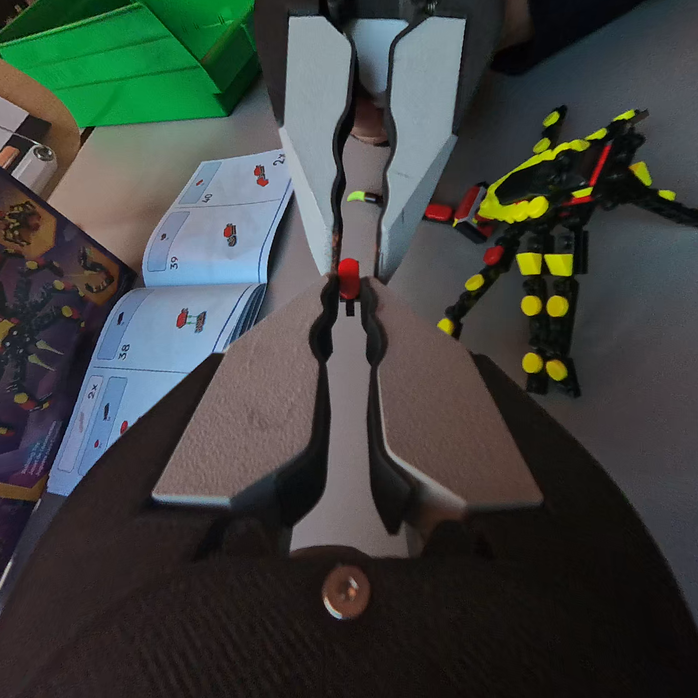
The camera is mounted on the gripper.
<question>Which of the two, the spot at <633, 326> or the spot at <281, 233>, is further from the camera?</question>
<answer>spot at <281, 233></answer>
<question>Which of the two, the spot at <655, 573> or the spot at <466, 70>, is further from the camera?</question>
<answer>spot at <466, 70></answer>
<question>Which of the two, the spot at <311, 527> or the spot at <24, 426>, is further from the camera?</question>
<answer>spot at <24, 426></answer>
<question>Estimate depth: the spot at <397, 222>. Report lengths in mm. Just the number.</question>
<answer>145</answer>
